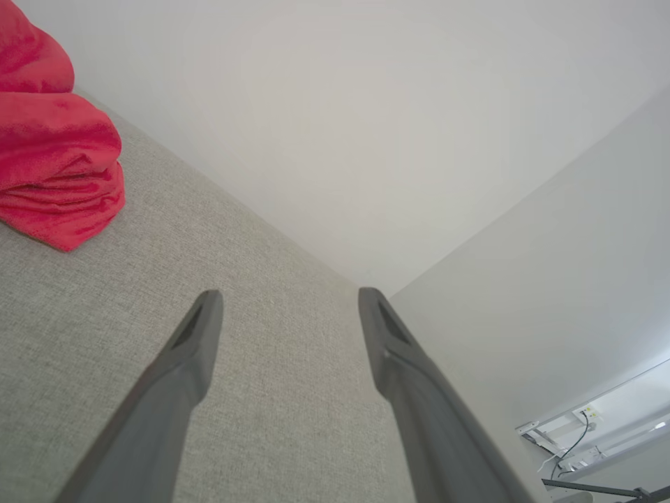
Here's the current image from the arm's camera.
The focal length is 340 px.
**ok so the spot at (106, 220) and the spot at (559, 361), which one is further away from the camera in this shot**
spot at (559, 361)

**ok so the spot at (142, 460) and the spot at (380, 63), which one is further away from the camera in this shot**
spot at (380, 63)

**ok so the spot at (45, 167) and the spot at (258, 288), which one is further away from the camera in this shot**
spot at (258, 288)

**Find the depth of the spot at (327, 455). Measure in metres. A rough figure will do. Leave out the unit.**
0.24

**how far away is the spot at (106, 220) from the spot at (258, 288)
Measure in metres. A rough figure will do. Leave out the unit.**
0.13

